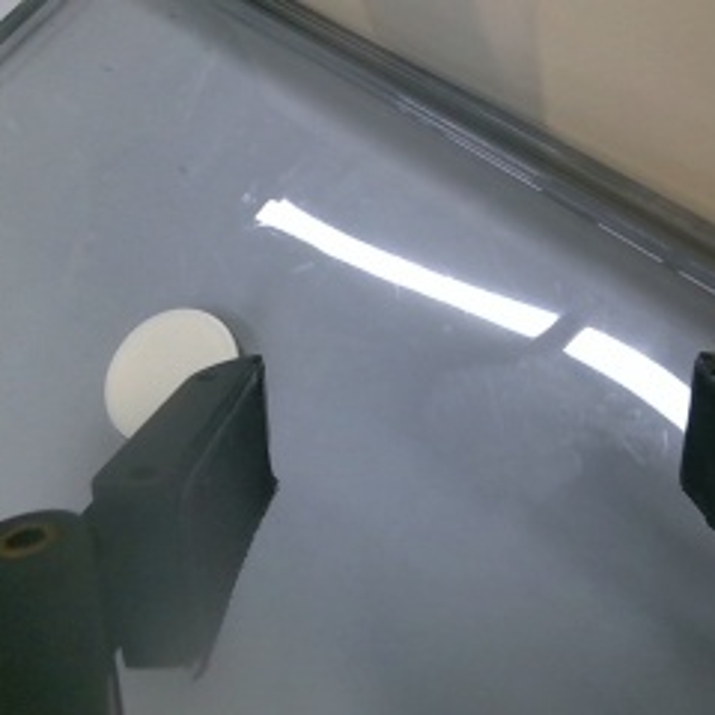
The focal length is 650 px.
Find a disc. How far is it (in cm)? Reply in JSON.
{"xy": [168, 364], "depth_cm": 15.8}
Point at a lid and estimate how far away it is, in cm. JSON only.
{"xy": [415, 448], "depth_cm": 14.2}
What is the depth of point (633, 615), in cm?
12.2
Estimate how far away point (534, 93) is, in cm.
15.3
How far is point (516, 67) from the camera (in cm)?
14.8
